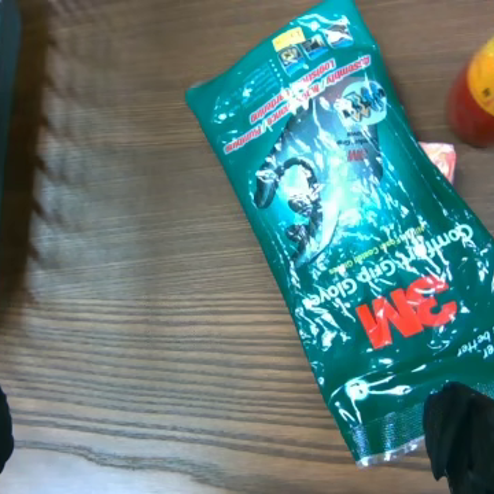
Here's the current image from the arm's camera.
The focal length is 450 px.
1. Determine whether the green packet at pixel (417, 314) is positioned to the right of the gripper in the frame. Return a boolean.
True
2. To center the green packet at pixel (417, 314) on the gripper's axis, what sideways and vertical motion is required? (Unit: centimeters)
It's 11.9 centimeters right and 8.4 centimeters down.
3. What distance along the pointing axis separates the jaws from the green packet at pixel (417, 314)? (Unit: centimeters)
About 15.6 centimeters, forward only.
